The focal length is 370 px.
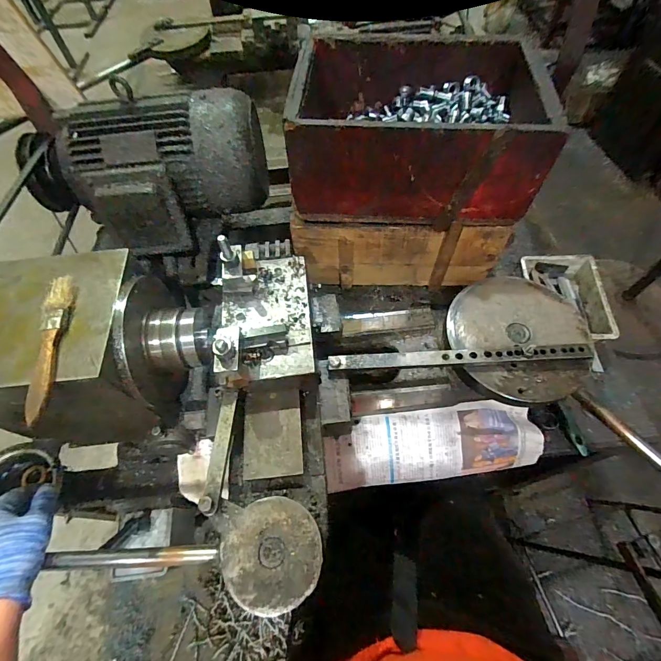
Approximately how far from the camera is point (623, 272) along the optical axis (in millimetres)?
1434

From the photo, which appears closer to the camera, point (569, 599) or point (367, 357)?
point (367, 357)

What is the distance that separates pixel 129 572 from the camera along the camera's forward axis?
0.561 metres

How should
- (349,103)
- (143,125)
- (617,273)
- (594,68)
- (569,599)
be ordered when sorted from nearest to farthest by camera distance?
(143,125), (349,103), (569,599), (617,273), (594,68)

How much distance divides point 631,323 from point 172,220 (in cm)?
171.4

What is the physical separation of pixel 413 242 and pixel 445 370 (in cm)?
22.3

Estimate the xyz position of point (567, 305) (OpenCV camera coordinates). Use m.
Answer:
(0.330, -0.035, 0.515)

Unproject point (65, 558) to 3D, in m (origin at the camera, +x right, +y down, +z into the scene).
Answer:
(-0.281, 0.242, 0.393)

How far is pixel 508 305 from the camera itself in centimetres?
52.9

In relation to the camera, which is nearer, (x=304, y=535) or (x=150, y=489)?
(x=304, y=535)

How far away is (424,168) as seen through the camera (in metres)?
0.495

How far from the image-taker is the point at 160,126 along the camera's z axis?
1.784 ft

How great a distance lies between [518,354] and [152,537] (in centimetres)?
60.9

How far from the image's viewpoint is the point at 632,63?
191.8 cm

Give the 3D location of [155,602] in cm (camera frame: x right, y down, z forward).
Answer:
(-51.9, 80.5, 109.6)

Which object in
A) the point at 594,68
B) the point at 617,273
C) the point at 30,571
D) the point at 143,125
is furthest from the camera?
the point at 594,68

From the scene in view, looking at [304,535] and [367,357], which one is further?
[367,357]

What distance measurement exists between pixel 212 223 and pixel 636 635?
58.30 inches

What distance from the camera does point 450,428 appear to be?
0.548 meters

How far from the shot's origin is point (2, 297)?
384 mm

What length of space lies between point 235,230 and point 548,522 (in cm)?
125.0

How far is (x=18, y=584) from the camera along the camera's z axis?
35.4 cm

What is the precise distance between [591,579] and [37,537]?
136.4cm
